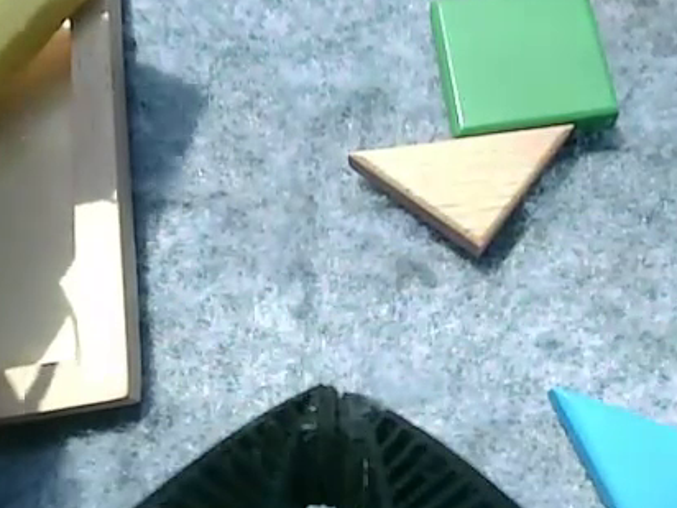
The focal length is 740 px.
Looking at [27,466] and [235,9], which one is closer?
[27,466]

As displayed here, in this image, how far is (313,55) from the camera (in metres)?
0.177

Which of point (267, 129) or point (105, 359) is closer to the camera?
point (105, 359)

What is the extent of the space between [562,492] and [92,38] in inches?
5.59

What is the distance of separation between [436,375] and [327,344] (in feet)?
0.077

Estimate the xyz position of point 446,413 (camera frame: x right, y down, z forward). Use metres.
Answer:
(0.022, 0.032, 0.149)

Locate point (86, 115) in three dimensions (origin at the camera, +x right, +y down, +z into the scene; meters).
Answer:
(-0.056, -0.031, 0.169)

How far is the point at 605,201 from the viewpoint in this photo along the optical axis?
159 millimetres

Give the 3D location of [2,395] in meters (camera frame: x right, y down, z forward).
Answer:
(-0.066, 0.028, 0.150)

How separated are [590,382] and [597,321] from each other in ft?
0.042

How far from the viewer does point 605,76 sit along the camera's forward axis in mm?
157

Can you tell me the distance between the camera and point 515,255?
0.515ft

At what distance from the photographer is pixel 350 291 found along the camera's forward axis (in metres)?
0.158

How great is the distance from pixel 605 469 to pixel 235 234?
0.295ft

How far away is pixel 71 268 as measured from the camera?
16.2 cm

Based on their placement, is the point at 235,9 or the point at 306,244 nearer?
the point at 306,244

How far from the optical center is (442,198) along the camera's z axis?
15.2cm

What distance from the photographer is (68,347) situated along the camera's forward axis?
0.514 ft

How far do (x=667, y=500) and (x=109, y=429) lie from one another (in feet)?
0.360

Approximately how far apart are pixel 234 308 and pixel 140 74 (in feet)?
0.205

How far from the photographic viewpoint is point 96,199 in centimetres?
16.2
